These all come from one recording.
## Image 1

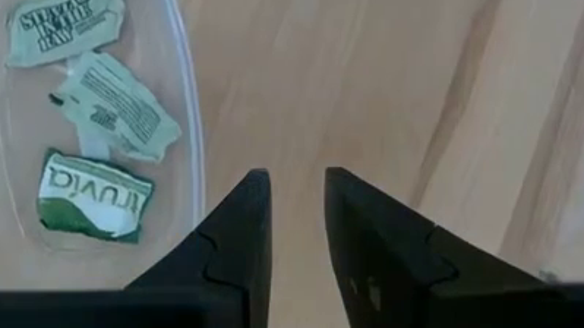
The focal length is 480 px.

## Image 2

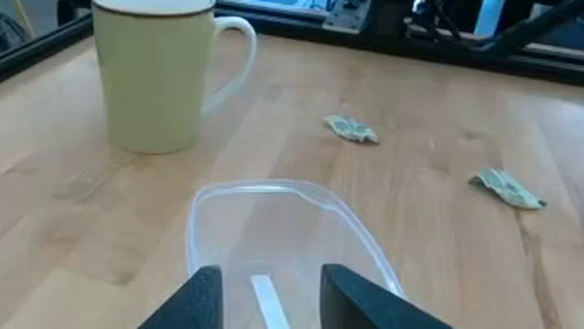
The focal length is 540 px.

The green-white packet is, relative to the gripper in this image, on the right.
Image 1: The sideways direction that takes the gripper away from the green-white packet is right.
